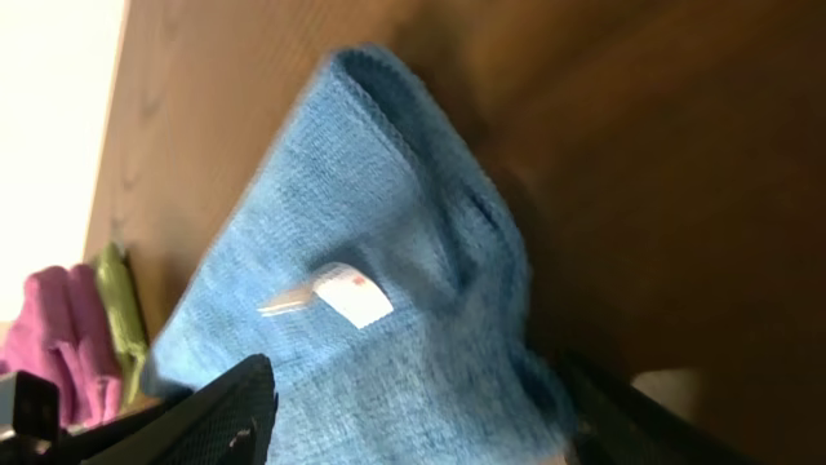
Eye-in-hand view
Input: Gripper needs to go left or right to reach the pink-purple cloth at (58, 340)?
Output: Left
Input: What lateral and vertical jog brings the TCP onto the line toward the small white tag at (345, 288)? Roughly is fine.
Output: Left 20 mm / up 2 mm
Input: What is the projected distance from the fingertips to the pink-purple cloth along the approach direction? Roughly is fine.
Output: 221 mm
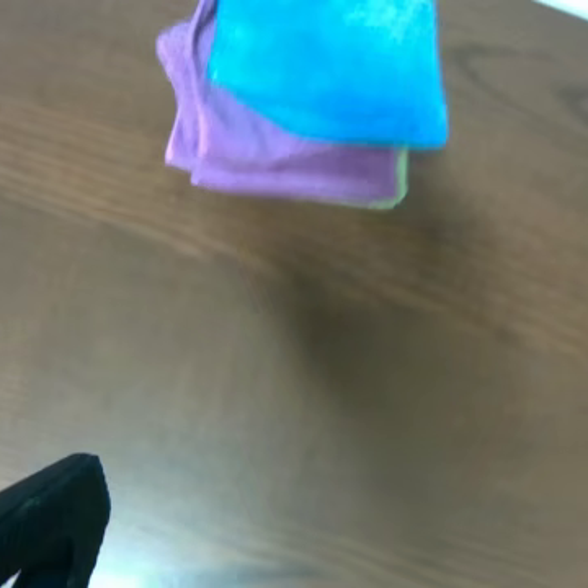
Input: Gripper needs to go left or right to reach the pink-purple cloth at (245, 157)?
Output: Left
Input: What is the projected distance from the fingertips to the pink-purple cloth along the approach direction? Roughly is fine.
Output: 270 mm
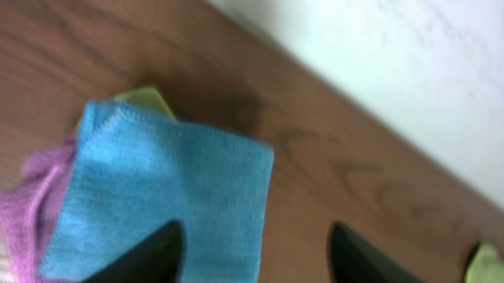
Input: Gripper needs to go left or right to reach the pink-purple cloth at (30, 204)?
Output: Left
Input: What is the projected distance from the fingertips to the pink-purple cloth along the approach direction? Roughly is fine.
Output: 51 mm
